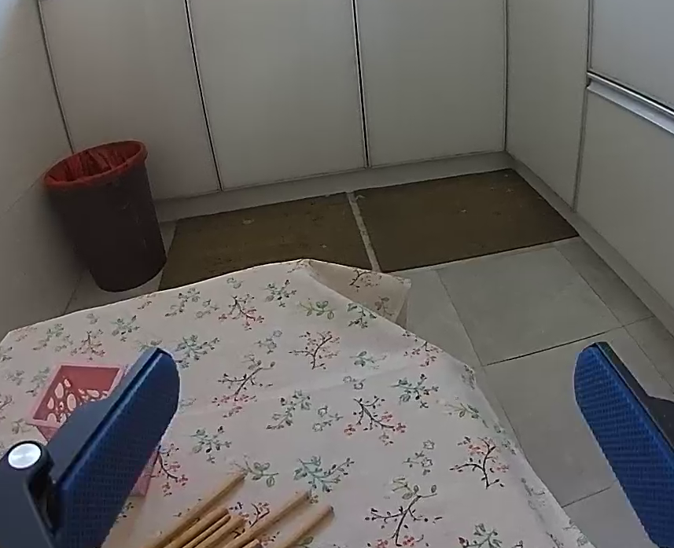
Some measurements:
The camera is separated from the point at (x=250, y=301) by 57.9 centimeters.
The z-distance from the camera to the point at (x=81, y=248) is 104.4 centimeters.
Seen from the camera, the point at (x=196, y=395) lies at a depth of 48.0 centimeters.
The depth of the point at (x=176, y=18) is 99.9 centimeters.
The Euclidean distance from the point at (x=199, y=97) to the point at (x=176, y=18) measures 21.2 centimeters.
